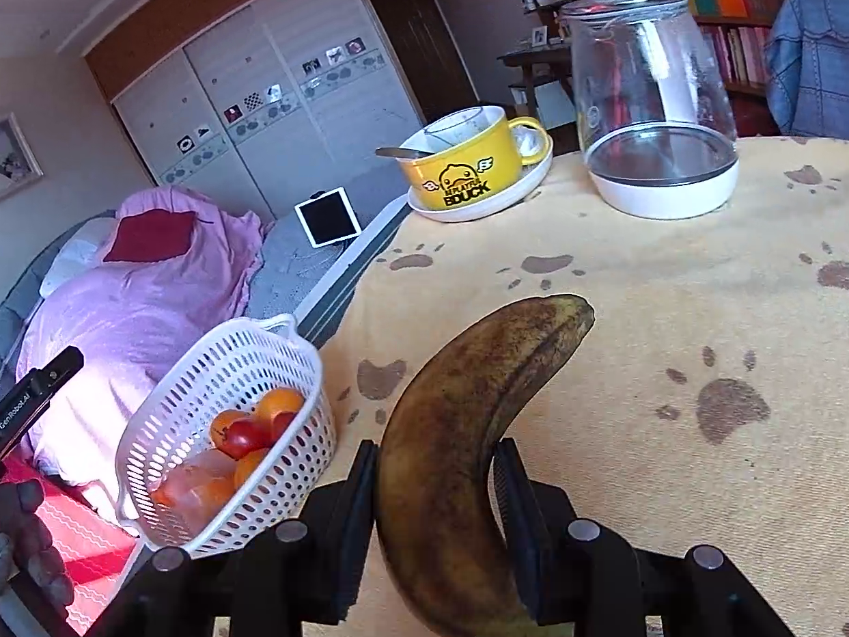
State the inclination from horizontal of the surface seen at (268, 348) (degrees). 73
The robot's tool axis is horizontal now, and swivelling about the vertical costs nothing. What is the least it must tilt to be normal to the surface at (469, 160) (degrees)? 0
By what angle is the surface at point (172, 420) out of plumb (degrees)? 14
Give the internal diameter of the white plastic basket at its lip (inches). 6.7
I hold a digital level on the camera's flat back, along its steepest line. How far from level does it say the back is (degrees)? 55
